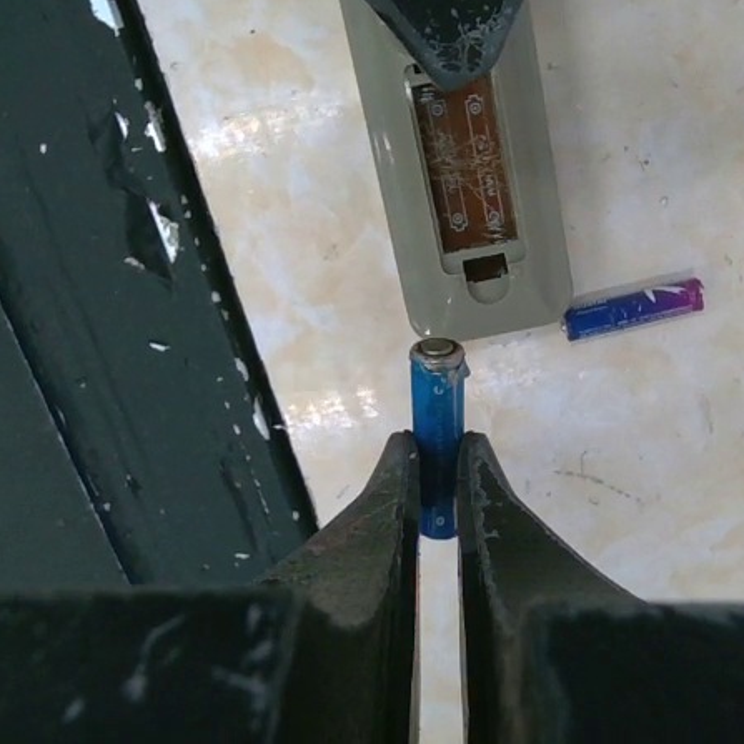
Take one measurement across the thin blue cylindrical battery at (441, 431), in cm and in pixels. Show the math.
Actual span ≈ 3.8 cm
Opposite edges: (437, 338), (446, 537)
Span in the image = √((446 − 437)² + (537 − 338)²) = 199 px
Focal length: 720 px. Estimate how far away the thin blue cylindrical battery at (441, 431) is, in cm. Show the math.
Depth = focal length × actual span / span in the image = 720 × 3.8 / 199 = 13.7 cm
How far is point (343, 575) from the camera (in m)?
0.079
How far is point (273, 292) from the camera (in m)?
0.222
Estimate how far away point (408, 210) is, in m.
0.197
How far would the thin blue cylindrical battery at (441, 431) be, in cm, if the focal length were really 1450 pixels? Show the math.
Depth = focal length × actual span / span in the image = 1450 × 3.8 / 199 = 27.7 cm
